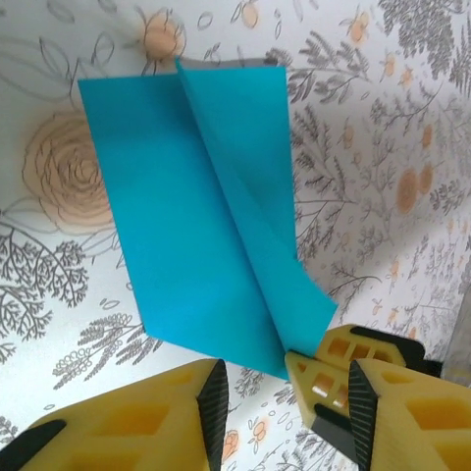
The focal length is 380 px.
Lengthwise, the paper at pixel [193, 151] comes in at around 14.2 centimeters.
